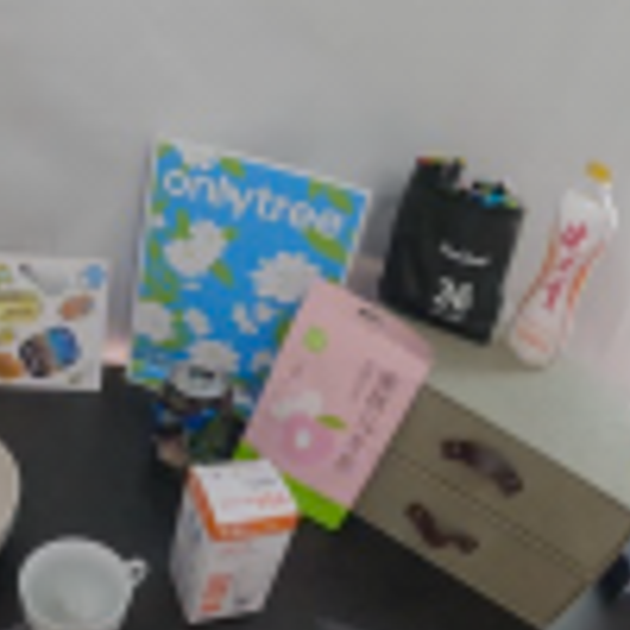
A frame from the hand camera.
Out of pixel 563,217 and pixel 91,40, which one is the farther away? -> pixel 563,217
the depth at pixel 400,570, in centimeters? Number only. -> 48.5
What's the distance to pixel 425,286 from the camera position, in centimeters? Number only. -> 56.0
